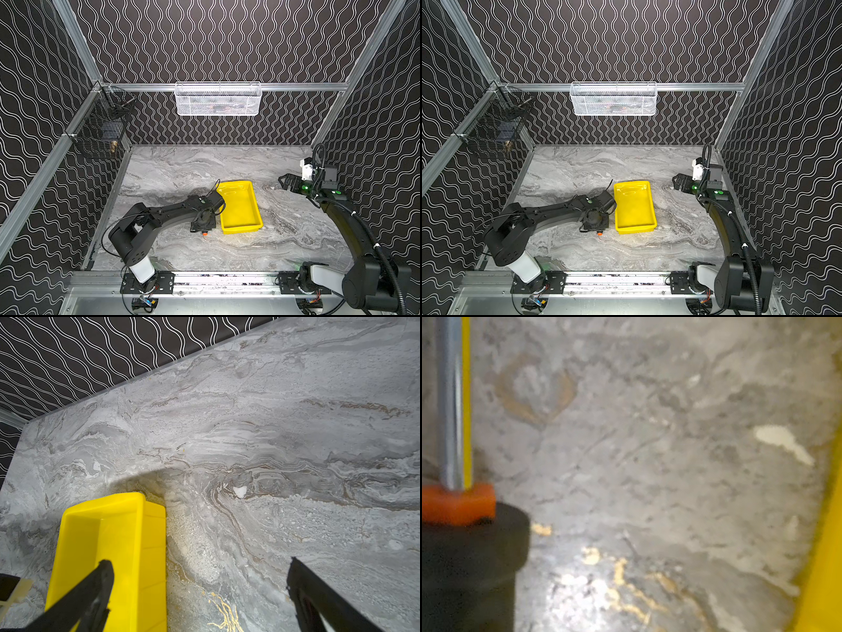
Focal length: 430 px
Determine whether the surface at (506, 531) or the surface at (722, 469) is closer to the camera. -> The surface at (506, 531).
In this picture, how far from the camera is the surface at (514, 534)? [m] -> Approximately 0.067 m.
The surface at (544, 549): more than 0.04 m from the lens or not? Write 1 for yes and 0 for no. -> 1
